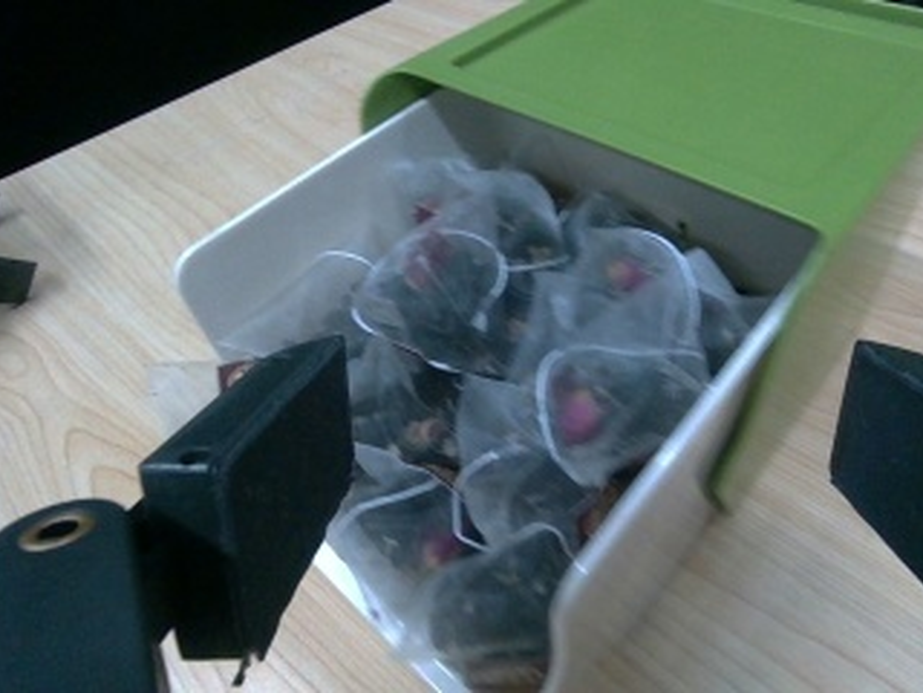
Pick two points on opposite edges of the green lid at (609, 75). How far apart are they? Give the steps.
Real span ≈ 13.8 cm
Edges: (443, 45), (919, 132)
Apparent span = √((919 - 443)² + (132 - 45)²) = 484 px
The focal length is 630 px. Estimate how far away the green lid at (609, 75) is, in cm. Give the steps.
Distance from the camera = focal length × real span / apparent span = 630 × 13.8 / 484 = 18.0 cm
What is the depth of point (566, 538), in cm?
14.0
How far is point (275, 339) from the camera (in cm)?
18.5
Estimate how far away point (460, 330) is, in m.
0.161
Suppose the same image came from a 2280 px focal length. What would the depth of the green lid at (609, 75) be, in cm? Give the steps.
Distance from the camera = focal length × real span / apparent span = 2280 × 13.8 / 484 = 65.0 cm
